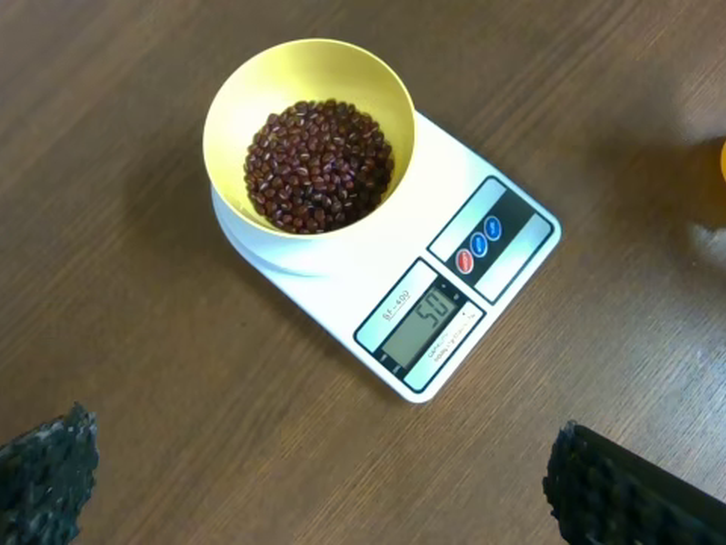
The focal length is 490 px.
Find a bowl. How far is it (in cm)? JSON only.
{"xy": [309, 140], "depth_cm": 31.2}
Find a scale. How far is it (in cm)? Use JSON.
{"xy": [452, 309], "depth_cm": 31.0}
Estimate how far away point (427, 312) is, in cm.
30.9
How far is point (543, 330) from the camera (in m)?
0.319
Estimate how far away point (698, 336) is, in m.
0.311
